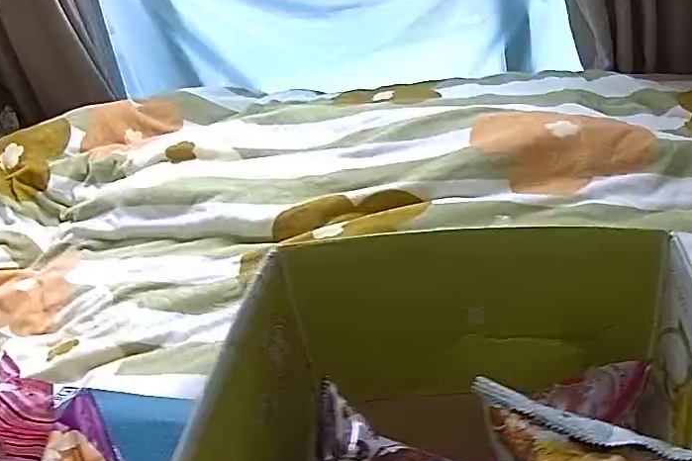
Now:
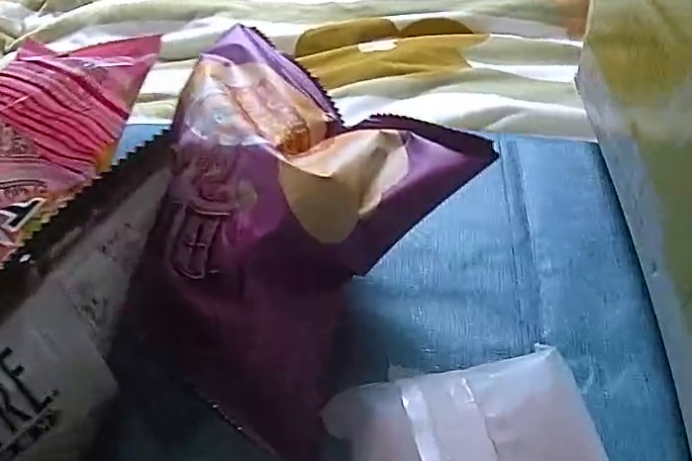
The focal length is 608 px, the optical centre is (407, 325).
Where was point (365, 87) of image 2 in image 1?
hidden
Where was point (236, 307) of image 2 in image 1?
out of view
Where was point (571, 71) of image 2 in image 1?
hidden
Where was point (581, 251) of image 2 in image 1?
out of view
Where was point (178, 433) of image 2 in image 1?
out of view
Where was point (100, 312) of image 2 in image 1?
out of view
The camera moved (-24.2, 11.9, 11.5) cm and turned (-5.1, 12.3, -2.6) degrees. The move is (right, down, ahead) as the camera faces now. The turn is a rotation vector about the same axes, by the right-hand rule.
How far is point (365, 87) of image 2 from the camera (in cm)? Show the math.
Same point in image 1: hidden, so can't triangulate
Depth by eye ≈ 60.0 cm
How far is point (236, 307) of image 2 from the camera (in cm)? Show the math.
Same point in image 1: out of view, so can't triangulate
Depth by eye ≈ 14.7 cm
